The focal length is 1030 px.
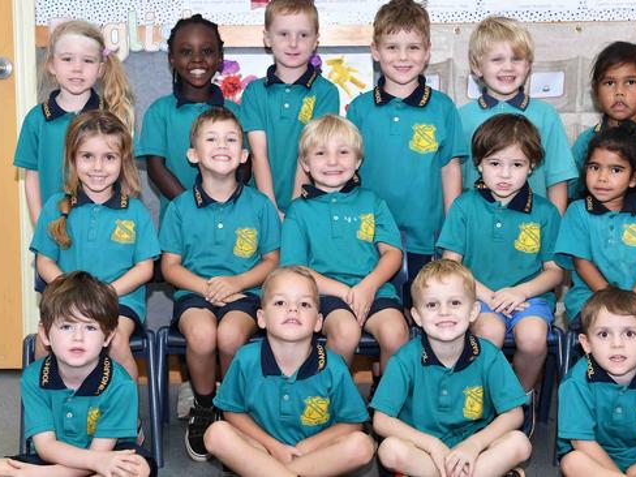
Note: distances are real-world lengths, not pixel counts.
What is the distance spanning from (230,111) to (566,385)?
1389 mm

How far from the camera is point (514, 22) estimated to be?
11.5 ft

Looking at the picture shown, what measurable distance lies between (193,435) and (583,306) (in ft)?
4.02

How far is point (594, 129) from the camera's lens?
365 centimetres

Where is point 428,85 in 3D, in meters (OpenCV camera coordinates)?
(0.38, -0.53, 3.57)

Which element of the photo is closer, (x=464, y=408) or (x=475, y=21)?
(x=464, y=408)

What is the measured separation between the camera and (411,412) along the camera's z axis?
2807mm

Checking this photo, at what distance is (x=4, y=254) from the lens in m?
4.09

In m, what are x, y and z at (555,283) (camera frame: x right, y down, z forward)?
(0.74, 0.14, 3.17)

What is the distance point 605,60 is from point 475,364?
1392 mm

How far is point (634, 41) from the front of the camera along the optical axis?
150 inches

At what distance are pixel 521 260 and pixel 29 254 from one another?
194cm

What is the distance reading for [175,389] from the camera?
12.9 ft

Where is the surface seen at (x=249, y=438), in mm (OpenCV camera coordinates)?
(-184, 537, 2771)

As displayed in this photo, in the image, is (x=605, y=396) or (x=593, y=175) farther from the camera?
(x=593, y=175)

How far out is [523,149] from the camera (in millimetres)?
3172

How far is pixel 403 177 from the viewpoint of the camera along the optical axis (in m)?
3.46

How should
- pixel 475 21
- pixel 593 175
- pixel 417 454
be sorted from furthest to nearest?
pixel 475 21, pixel 593 175, pixel 417 454

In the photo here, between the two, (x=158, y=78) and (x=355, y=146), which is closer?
(x=355, y=146)

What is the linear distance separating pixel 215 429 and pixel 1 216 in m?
1.76

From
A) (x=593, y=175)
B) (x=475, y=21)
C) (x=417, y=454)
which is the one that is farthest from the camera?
(x=475, y=21)

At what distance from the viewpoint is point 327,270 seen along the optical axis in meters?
3.20

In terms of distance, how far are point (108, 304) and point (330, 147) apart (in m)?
0.89
